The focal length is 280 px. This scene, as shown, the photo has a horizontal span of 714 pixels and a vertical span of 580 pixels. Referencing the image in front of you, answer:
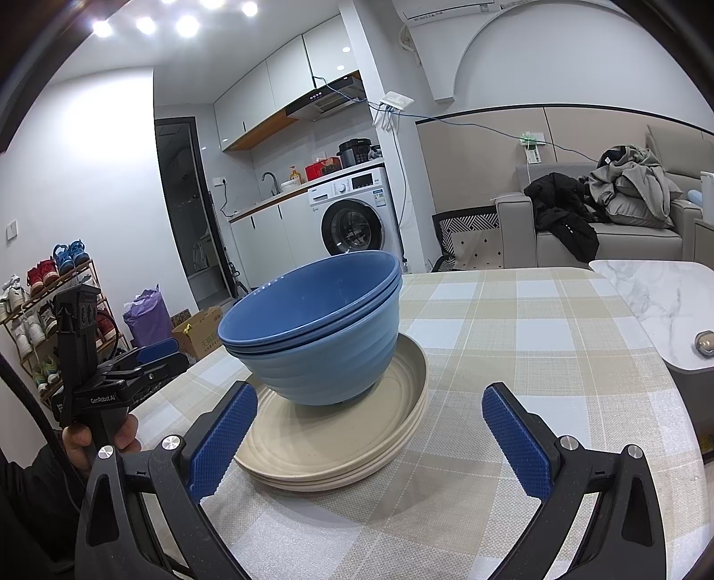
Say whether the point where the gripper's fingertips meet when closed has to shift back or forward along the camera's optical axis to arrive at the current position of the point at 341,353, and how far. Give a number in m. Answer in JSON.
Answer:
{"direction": "forward", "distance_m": 0.063}

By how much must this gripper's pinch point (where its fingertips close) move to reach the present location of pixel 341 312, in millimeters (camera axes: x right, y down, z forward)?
(-19, -34, 51)

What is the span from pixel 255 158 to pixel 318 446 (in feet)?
11.695

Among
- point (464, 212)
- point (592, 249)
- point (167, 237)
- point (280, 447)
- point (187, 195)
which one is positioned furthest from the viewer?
point (187, 195)

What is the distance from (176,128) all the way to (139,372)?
356.9cm

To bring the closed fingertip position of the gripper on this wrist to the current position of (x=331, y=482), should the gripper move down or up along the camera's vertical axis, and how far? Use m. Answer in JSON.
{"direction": "down", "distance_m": 0.085}

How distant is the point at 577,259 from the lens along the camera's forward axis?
3.731 feet

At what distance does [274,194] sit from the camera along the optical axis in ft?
9.642

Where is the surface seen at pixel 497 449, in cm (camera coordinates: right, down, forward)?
(10.5, 11.5, 18.4)

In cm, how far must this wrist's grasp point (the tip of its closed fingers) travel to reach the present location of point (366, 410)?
13.5

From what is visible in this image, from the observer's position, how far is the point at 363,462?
0.165 meters

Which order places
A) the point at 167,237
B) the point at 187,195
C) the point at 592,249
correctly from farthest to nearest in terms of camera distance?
the point at 187,195 → the point at 167,237 → the point at 592,249

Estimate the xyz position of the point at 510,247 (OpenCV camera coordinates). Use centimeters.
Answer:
(77.0, -33.4, 132.5)

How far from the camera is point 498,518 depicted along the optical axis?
129 mm

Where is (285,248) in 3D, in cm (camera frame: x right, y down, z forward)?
(-80.4, -58.0, 252.3)

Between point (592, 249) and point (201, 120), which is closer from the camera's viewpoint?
point (592, 249)

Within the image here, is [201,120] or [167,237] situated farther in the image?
[201,120]

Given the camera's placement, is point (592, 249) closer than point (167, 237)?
Yes

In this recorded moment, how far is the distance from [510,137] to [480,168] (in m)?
0.389

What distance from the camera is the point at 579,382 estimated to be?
0.210m

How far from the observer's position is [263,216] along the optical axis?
2.489 meters

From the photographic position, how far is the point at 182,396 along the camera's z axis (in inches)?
14.09

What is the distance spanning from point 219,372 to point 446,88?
2469 mm

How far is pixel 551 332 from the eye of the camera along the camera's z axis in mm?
301

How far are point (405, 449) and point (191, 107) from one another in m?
3.759

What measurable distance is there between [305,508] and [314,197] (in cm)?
216.4

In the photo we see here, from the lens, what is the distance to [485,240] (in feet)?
6.904
